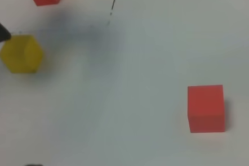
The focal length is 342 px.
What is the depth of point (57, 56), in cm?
51.3
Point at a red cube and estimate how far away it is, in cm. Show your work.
Position in the image: (205, 108)
Opposite edges: (204, 86), (207, 132)
Span in pixels = sqrt((207 - 204)^2 + (132 - 86)^2) = 46 px
Actual span: about 5.3 cm
Depth = focal length * actual span / span in pixels = 342 * 5.3 / 46 = 39.4 cm
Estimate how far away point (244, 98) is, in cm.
41.2
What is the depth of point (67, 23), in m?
0.557
